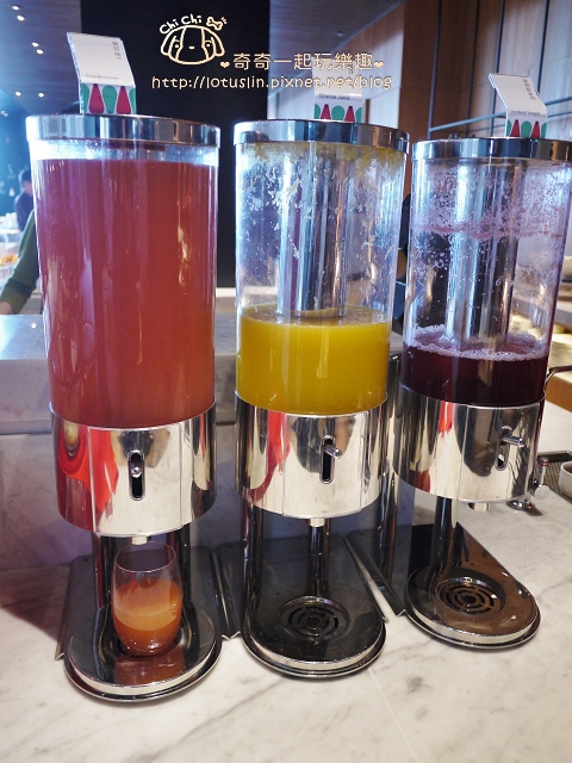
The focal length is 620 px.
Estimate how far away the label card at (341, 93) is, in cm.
69.1
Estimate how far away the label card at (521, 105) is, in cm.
72.8
